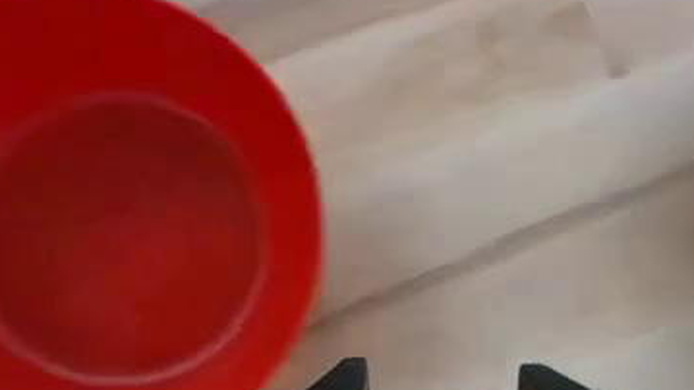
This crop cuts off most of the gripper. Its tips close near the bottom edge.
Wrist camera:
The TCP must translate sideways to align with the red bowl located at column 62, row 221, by 10.9 centimeters to the left.
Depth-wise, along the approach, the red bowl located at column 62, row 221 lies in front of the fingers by 8.6 centimeters.
